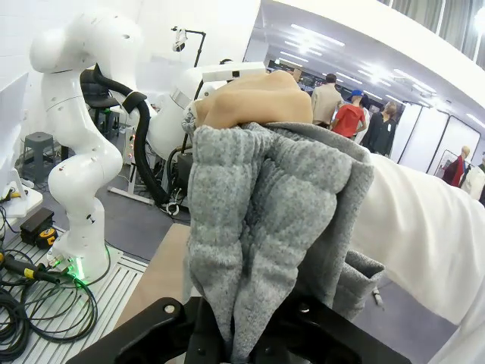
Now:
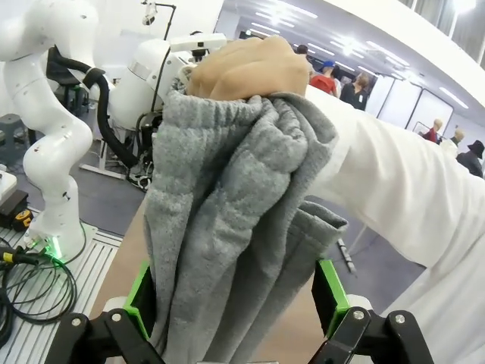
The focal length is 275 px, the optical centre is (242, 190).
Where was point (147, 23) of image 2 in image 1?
[177, 49]
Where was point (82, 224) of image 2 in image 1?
[108, 247]
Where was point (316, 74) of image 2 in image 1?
[344, 104]
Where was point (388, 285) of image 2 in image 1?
[414, 317]
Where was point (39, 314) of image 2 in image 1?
[57, 332]
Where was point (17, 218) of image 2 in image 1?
[41, 235]
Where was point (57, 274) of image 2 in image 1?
[78, 294]
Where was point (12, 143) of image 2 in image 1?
[41, 161]
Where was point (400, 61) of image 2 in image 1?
[427, 88]
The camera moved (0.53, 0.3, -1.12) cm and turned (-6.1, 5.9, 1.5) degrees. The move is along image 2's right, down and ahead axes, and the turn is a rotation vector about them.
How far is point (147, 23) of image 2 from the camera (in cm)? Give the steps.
Match in image 1: (177, 49)
Lens distortion: too large to triangulate
Estimated depth ~ 200.8 cm
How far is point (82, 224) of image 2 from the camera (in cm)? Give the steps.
Match in image 1: (108, 247)
Lens distortion: too large to triangulate
Estimated depth ~ 84.1 cm
